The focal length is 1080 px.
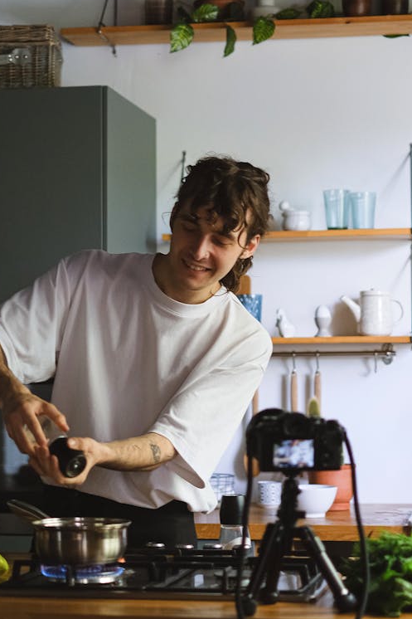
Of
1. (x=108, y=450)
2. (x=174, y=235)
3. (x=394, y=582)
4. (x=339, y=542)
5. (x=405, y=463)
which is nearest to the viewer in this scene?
(x=394, y=582)

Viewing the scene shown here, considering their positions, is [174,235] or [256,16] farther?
[256,16]

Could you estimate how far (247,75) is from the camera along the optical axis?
151 inches

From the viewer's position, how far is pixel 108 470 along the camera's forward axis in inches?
84.2

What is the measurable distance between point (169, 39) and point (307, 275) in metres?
0.96

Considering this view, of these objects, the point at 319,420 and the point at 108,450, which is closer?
the point at 319,420

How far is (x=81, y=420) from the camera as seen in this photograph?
7.41 feet

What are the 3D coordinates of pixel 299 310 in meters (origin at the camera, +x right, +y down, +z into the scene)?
(0.33, 0.00, 3.79)

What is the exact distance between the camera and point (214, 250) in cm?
217

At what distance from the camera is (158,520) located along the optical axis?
7.36ft

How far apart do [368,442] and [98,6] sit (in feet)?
6.01

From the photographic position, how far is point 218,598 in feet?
5.29

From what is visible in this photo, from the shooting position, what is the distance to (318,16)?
3.69 metres

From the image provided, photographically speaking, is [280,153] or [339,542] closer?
[339,542]

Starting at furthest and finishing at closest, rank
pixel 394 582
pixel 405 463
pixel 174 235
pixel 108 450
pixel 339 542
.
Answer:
pixel 405 463 > pixel 339 542 > pixel 174 235 > pixel 108 450 > pixel 394 582

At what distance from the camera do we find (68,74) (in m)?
3.93

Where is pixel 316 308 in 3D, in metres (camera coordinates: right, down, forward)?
(0.39, 0.00, 3.79)

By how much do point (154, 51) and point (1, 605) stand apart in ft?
8.85

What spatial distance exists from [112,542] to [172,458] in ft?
1.58

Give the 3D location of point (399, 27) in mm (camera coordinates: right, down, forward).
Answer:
(651, -948, 3687)

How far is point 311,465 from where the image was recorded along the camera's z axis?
1.50 meters

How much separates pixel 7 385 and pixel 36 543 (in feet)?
1.01

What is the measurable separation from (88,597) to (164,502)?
603mm
